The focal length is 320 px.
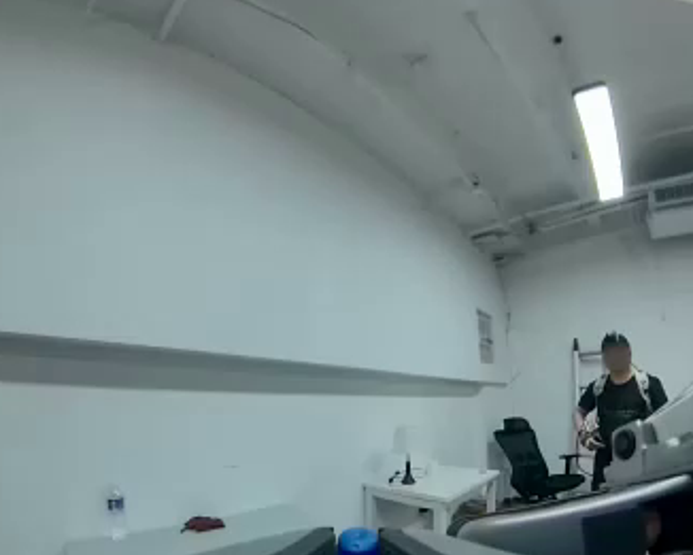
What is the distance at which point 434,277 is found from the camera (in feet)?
8.074

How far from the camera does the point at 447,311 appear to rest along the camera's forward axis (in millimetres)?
2475

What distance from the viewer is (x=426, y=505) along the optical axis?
1258mm

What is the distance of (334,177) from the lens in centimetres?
192.5

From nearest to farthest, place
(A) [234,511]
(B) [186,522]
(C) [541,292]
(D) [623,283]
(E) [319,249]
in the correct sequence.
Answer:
1. (B) [186,522]
2. (A) [234,511]
3. (E) [319,249]
4. (D) [623,283]
5. (C) [541,292]

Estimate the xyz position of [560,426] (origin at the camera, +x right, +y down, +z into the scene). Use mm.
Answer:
(2236, 1396, 2687)

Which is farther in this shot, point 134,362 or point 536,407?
point 536,407

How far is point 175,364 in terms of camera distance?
111.3 centimetres

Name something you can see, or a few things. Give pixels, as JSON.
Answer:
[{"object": "blue cap", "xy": [358, 553]}]

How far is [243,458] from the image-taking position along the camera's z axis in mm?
1161

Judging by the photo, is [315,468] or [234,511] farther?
[315,468]

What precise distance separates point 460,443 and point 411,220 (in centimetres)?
186.3

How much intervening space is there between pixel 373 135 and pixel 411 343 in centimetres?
138.4

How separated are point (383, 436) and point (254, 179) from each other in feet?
5.214

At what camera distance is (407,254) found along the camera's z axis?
7.401 feet

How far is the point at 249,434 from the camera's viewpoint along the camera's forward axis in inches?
47.92

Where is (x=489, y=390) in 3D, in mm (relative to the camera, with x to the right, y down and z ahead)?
(1463, 1071, 2924)

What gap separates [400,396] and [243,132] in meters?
1.769
